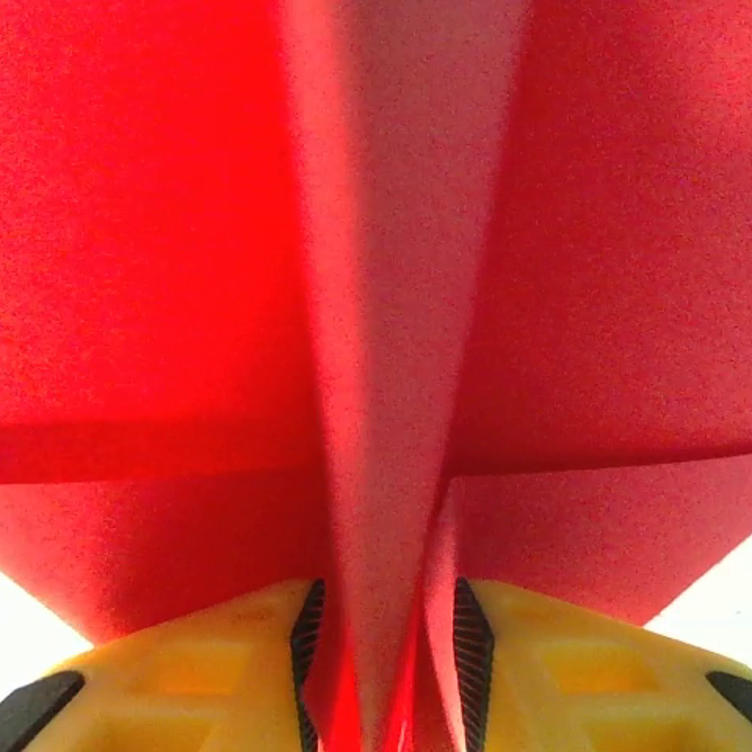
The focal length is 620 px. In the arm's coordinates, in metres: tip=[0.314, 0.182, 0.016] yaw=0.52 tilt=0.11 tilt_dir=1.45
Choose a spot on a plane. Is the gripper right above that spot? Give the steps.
Plane: pixel (115, 235)
Spot straight below the gripper: (390, 610)
Gap right in the picture ≈ -0.034 m
Gap up in the picture ≈ 0.055 m
Picture right, in the arm's axes = (cos(yaw), sin(yaw)) = (cos(0.52), sin(0.52)) = (0.868, 0.497)
Picture up, in the arm's axes = (-sin(yaw), cos(yaw)) = (-0.497, 0.868)
Move = gap right × picture right + gap up × picture up = -0.034 × (0.868, 0.497) + 0.055 × (-0.497, 0.868) = (-0.057, 0.031) m
New position = tip + move = (0.314, 0.182) + (-0.057, 0.031) = (0.257, 0.213) m
Distance to move = √((-0.057)² + 0.031²) = 0.065 m
Lined up (within 0.02 m)? 0.065 ≥ 0.02, so no
